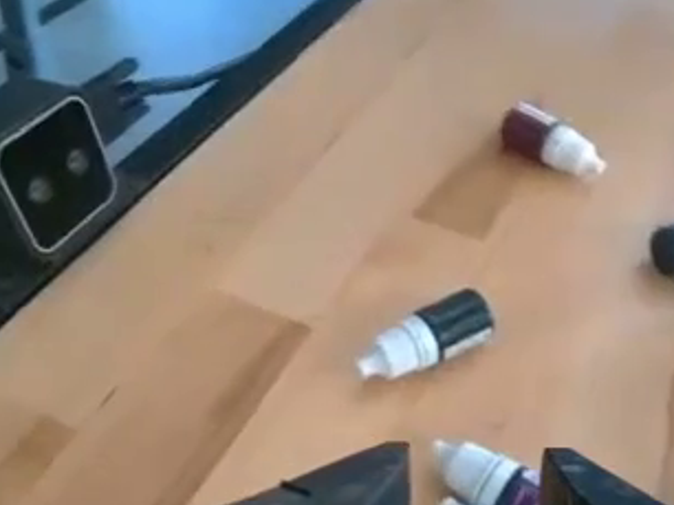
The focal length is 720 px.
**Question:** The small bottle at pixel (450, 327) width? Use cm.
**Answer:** 1.8

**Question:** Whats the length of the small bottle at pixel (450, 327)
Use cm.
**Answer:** 4.8

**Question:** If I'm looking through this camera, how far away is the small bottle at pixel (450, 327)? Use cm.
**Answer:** 23.6

